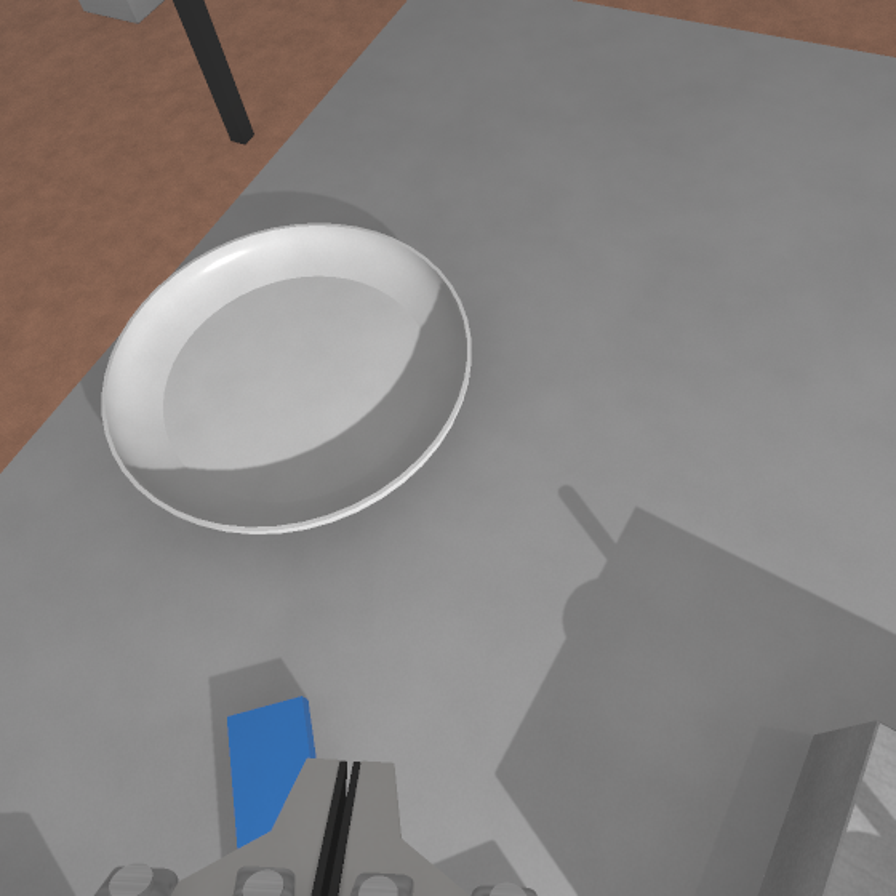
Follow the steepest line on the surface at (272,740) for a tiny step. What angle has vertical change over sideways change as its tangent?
0°
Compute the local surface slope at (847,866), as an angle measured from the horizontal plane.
0°
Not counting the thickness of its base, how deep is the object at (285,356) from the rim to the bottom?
1.4 cm
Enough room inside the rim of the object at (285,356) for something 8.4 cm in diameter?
yes
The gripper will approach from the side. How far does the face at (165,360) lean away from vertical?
69°
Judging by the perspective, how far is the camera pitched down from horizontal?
61°
